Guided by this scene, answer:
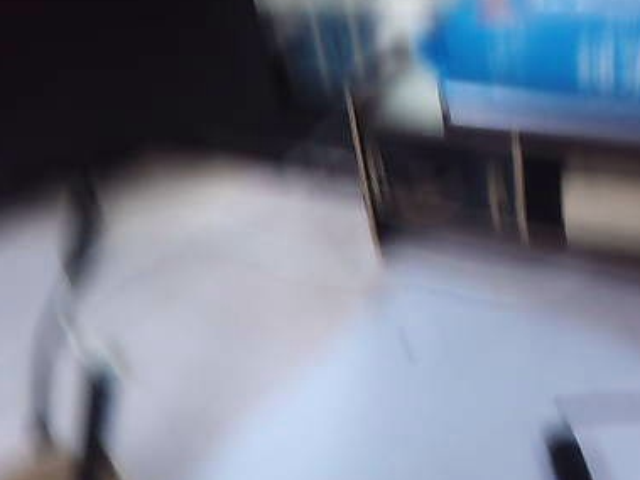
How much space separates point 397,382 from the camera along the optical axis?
43.8cm

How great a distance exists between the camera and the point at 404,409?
42.2cm

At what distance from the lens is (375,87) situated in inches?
19.18

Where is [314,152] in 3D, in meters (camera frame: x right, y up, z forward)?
(-0.004, 0.074, 0.656)

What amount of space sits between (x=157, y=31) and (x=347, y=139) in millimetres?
188

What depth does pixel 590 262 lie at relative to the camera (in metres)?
0.488

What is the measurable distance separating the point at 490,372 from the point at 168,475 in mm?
189

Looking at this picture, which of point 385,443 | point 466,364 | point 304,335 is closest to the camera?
point 385,443

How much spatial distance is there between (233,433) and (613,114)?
264 millimetres

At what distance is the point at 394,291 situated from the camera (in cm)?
50.4

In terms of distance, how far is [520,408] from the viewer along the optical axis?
40.8 cm

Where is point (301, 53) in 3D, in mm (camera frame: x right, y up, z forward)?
(-18, 177, 742)

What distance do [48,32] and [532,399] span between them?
0.408 metres

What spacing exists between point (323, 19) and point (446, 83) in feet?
0.975

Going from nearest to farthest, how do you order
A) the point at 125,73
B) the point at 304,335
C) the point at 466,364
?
the point at 466,364
the point at 304,335
the point at 125,73

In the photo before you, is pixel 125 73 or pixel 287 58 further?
pixel 287 58

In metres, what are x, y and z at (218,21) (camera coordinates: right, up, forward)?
(-0.072, 0.154, 0.551)

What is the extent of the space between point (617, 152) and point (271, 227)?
0.271 m

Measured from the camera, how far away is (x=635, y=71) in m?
0.375

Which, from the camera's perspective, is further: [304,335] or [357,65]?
[357,65]

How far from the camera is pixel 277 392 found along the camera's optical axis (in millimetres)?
450

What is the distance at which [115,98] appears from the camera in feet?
1.916

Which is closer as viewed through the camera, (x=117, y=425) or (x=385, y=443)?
(x=385, y=443)
